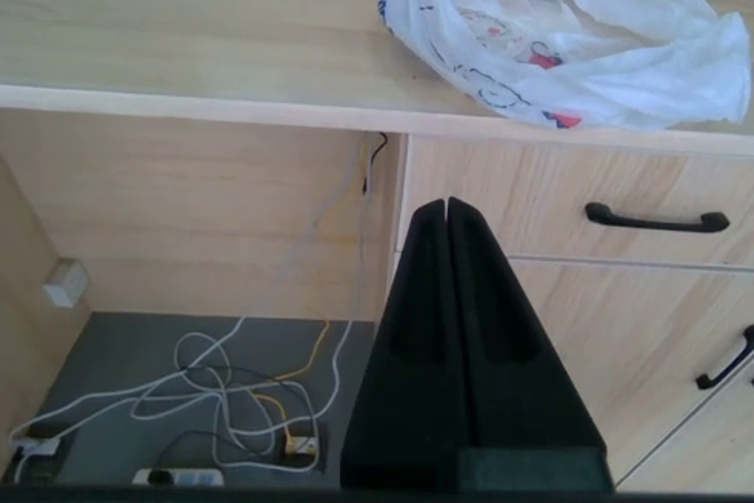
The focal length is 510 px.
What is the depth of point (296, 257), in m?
1.131
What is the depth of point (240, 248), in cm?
110.8
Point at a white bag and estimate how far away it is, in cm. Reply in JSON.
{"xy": [562, 33], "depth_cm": 48.3}
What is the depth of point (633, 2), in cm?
46.5
